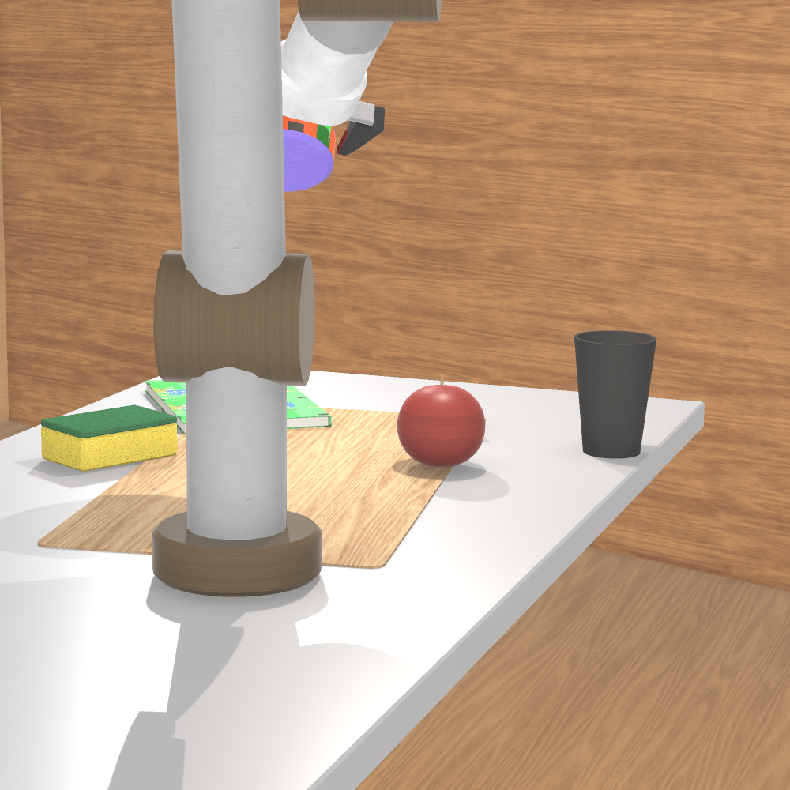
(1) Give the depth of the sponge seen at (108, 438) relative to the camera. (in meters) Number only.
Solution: 1.79
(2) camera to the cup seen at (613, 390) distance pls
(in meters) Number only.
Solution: 1.84
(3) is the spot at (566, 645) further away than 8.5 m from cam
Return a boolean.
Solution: false
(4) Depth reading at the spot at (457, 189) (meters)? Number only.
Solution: 4.70
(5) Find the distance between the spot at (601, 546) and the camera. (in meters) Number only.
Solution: 4.59
